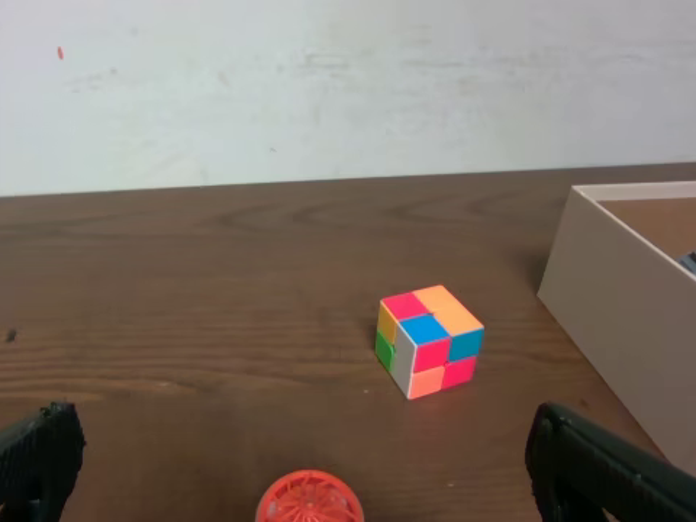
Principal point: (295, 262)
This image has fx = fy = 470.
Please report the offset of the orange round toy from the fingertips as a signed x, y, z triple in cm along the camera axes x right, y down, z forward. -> (0.8, 8.2, 13.4)
